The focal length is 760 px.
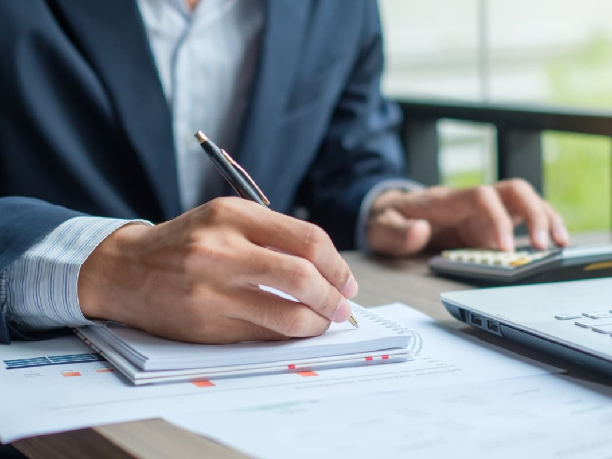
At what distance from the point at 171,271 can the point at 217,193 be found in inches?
24.9

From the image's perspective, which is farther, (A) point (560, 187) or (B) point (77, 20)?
(A) point (560, 187)

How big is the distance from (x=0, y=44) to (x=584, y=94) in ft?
16.7

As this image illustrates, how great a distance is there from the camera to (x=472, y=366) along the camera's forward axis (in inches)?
20.3

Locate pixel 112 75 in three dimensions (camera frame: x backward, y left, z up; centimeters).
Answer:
(-99, 25, 20)

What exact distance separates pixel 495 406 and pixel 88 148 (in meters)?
0.74

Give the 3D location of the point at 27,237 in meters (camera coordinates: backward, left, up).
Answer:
(-0.60, 0.22, -0.01)

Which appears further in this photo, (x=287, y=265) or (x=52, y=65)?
(x=52, y=65)

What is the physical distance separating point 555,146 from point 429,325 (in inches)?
201

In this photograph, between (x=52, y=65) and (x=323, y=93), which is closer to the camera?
(x=52, y=65)

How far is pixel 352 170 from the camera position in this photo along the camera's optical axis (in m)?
1.21

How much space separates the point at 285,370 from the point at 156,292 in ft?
0.35

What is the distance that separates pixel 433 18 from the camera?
17.4ft

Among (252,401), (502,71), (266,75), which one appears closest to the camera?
(252,401)

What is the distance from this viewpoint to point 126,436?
1.30 ft

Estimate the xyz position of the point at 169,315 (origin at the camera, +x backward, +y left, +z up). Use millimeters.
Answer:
(-526, 94, -59)

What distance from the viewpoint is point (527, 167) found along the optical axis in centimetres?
122

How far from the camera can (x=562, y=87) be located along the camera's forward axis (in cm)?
542

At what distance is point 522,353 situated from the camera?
0.54 meters

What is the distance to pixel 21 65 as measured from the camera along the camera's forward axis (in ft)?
3.14

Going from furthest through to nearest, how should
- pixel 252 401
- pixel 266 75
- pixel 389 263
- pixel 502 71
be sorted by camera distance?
pixel 502 71 > pixel 266 75 > pixel 389 263 > pixel 252 401

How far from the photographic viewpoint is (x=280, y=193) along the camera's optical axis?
117cm

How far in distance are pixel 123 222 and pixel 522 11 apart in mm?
5264
